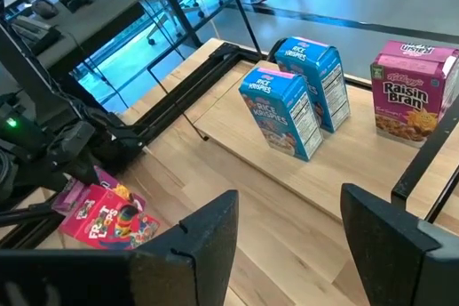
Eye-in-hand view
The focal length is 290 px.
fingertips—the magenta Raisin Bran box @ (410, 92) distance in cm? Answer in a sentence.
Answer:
The distance from the fingertips to the magenta Raisin Bran box is 24.7 centimetres.
